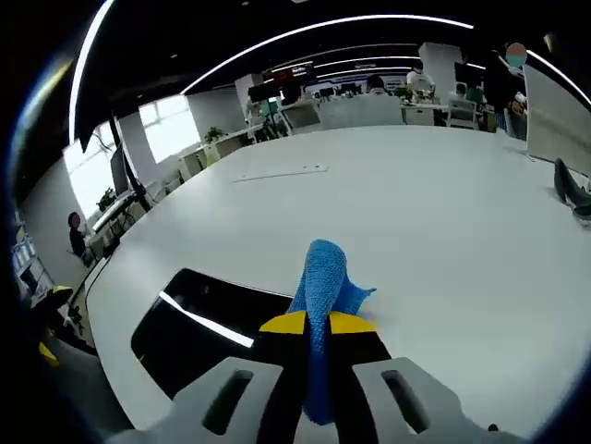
Estimate the camera's range to the cloth at 323,286. I need it in millimetres. No need to be exact. Digits only. 108
Nearer to camera: point 443,302, or point 305,312? point 305,312
Find the distance between the cloth at 323,286 and point 457,219. I need it in millimetres. No need to be exact. Digits only. 219
I want to know how far point 220,113 is from the camera. I need it in millimetres. No need to be exact. Digits only. 4939
